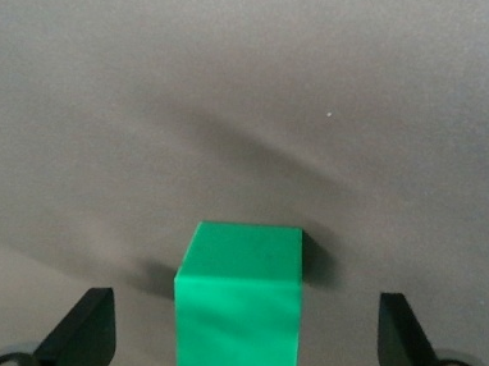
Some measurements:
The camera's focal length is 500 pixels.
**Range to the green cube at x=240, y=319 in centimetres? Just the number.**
13.2

